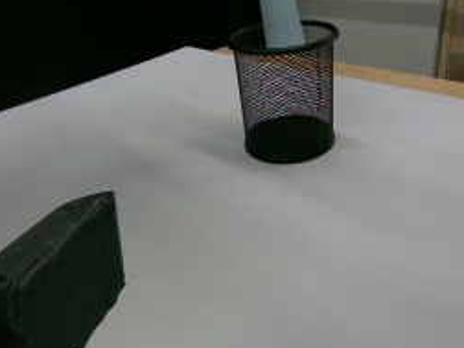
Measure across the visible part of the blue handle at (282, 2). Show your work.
Real span ≈ 2.9 cm
Opposite edges: (259, 6), (296, 0)
Span in the image = √((296 − 259)² + (6 − 0)²) = 37 px
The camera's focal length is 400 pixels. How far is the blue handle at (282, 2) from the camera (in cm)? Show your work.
Depth = focal length × real span / span in the image = 400 × 2.9 / 37 = 31.4 cm
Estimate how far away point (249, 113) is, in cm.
33.4
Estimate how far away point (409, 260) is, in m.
0.235
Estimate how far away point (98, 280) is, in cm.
8.0
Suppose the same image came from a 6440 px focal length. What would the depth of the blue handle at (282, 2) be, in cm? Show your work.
Depth = focal length × real span / span in the image = 6440 × 2.9 / 37 = 504.8 cm
